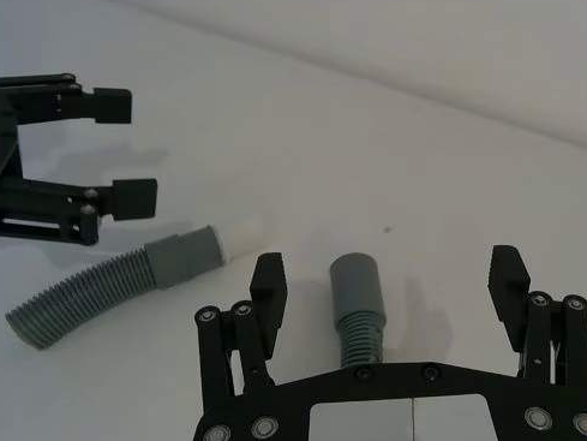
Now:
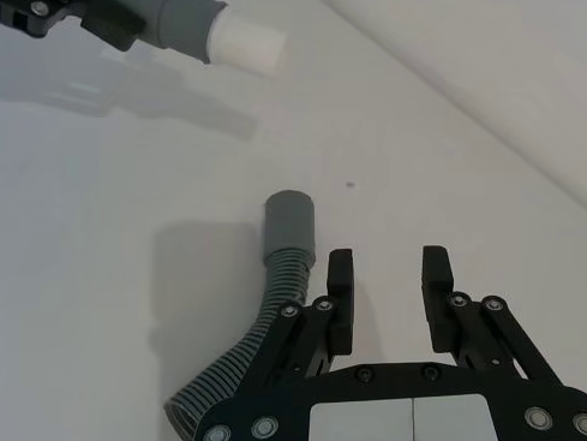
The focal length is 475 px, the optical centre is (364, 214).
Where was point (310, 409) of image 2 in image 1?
on the gripper
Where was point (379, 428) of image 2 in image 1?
moved
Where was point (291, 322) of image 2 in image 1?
on the gripper
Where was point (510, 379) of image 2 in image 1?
on the gripper
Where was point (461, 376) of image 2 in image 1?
on the gripper
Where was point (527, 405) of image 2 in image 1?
on the gripper
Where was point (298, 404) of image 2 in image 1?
on the gripper
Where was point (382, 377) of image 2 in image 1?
on the gripper
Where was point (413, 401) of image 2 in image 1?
on the gripper
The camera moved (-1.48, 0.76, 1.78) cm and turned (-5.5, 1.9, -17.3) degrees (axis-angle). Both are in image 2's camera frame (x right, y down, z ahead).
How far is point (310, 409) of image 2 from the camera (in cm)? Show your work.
Match in image 1: it moves with the camera, so can't triangulate
Depth ≈ 11.2 cm
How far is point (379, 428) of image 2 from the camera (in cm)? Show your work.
Match in image 1: it moved, so can't triangulate
Depth ≈ 10.8 cm
